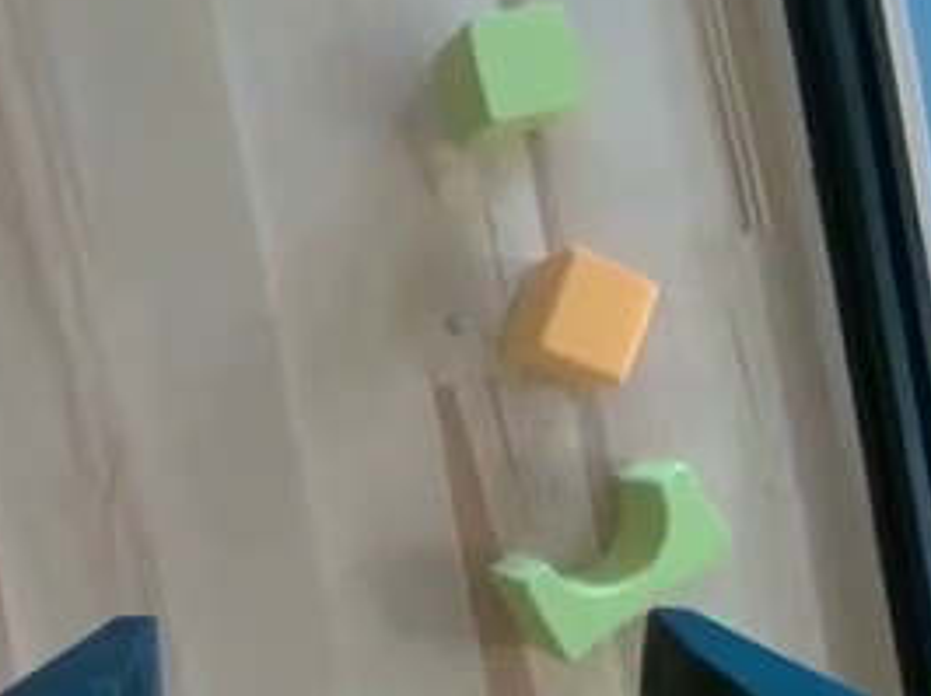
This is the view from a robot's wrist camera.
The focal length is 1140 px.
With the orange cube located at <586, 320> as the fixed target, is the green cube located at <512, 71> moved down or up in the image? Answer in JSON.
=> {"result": "down"}
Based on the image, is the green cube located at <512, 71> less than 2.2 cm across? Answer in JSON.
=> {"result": false}
